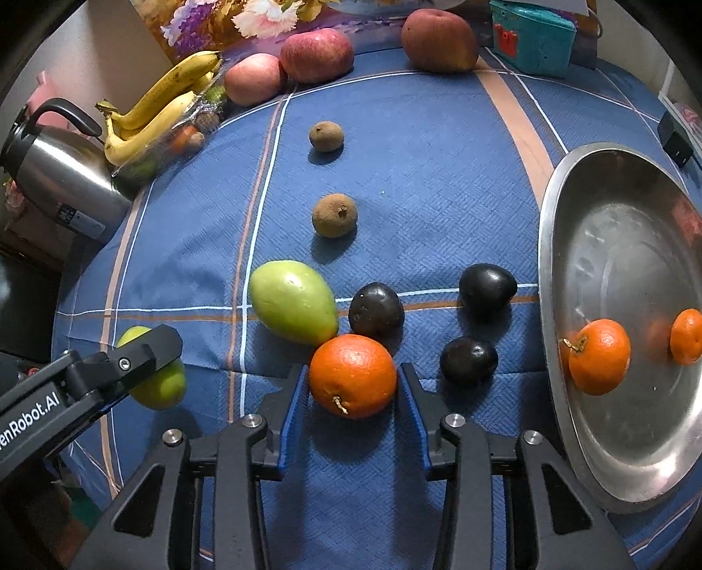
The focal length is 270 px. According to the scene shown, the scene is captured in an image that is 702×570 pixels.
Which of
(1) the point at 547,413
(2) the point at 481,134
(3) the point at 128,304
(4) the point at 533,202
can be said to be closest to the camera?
(1) the point at 547,413

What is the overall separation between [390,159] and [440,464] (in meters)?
0.176

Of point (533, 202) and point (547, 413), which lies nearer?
point (547, 413)

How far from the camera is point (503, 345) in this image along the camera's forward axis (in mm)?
119

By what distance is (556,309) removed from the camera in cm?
10.3

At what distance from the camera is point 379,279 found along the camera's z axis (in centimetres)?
14.6

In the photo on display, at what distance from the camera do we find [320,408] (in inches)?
5.37

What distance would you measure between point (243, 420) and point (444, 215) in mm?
143

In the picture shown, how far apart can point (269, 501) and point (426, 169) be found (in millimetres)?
234

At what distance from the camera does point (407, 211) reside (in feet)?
0.492

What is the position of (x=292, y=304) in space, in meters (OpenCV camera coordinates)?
(-0.026, 0.001, 0.122)

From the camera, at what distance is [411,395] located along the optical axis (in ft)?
0.308

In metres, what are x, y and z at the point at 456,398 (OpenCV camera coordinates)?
(0.053, 0.048, 0.119)

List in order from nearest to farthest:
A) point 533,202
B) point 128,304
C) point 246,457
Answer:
point 246,457, point 533,202, point 128,304

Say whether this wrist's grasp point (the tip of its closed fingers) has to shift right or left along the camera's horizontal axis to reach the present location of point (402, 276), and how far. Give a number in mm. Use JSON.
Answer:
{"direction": "right", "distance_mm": 27}

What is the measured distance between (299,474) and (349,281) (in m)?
0.116

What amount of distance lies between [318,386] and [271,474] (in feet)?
0.161

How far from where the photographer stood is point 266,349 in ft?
0.505

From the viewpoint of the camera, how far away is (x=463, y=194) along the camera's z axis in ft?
0.472

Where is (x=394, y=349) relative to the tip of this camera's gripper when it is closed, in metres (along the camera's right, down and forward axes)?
(0.022, -0.012, 0.005)

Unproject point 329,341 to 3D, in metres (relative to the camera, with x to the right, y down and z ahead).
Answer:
(-0.009, 0.018, 0.117)

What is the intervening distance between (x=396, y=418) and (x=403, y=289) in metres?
0.068

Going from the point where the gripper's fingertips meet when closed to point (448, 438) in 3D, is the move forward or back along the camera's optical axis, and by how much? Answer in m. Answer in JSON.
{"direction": "back", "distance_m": 0.058}

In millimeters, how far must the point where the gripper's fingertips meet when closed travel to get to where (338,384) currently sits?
26

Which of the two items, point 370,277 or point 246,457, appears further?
point 370,277

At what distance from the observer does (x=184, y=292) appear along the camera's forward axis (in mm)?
188

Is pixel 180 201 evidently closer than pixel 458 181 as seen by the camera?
No
